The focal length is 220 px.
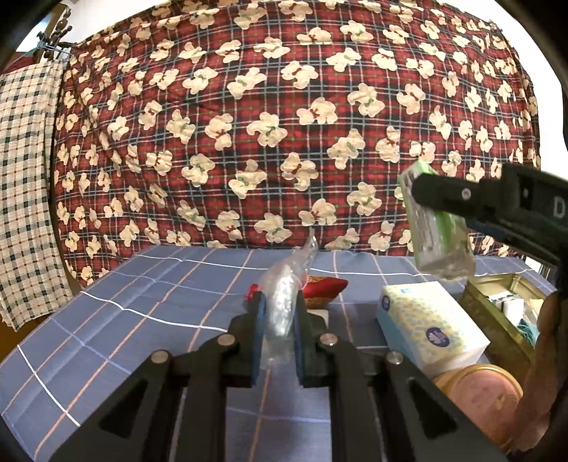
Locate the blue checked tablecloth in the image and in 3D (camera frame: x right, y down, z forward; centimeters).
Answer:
(124, 320), at (-21.2, 10.6, 23.1)

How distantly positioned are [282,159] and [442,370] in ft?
1.33

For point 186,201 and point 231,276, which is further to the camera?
point 186,201

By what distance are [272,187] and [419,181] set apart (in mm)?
343

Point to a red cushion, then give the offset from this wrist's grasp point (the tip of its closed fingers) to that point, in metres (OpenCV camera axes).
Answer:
(325,286), offset (0.054, 0.014, 0.107)

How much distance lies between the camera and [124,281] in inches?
12.88

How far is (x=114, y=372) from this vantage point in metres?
0.15

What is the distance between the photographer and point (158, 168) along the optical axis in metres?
0.42

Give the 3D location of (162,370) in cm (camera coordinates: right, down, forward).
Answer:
(-4.0, 4.4, 5.8)

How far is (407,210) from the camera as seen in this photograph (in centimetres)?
11.2

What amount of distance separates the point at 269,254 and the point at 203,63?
0.46m

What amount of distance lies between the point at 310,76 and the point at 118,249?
68.1cm

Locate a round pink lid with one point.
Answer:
(479, 395)

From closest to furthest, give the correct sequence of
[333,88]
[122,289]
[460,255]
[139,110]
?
[460,255], [122,289], [333,88], [139,110]

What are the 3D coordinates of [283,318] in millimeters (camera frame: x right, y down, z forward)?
(3, 37, 102)

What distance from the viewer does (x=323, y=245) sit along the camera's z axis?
47.0 cm

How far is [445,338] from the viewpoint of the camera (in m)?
0.14

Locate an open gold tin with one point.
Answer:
[497, 313]

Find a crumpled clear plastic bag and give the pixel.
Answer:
[284, 288]

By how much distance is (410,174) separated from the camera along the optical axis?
11.3 centimetres

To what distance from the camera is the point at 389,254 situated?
469 millimetres

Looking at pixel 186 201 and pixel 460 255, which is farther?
pixel 186 201

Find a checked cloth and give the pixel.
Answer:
(25, 177)
